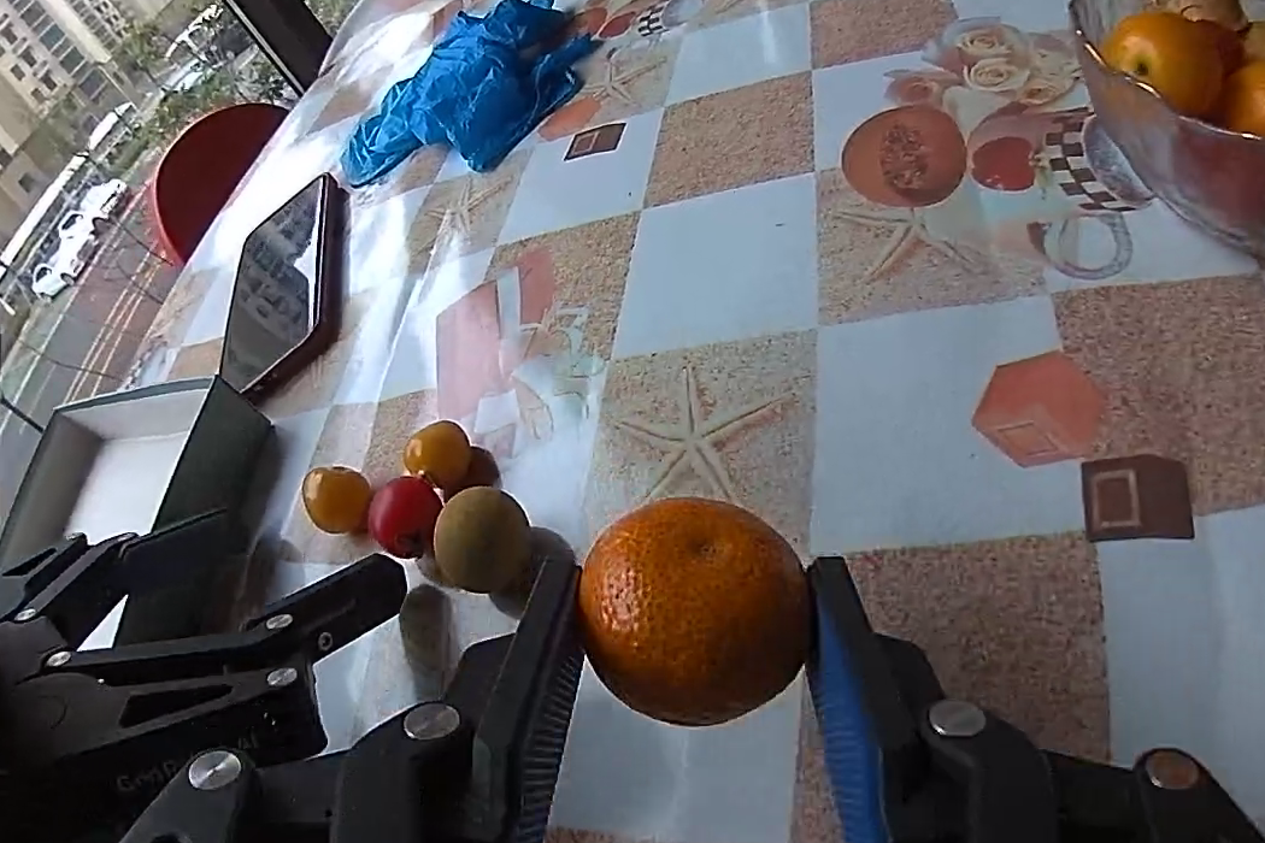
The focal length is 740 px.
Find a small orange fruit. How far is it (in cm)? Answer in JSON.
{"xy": [692, 591], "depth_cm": 10.3}
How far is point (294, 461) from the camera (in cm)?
26.0
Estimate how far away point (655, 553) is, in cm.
10.7
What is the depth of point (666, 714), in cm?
10.4
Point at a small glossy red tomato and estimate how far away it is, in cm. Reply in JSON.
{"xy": [404, 510], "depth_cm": 19.6}
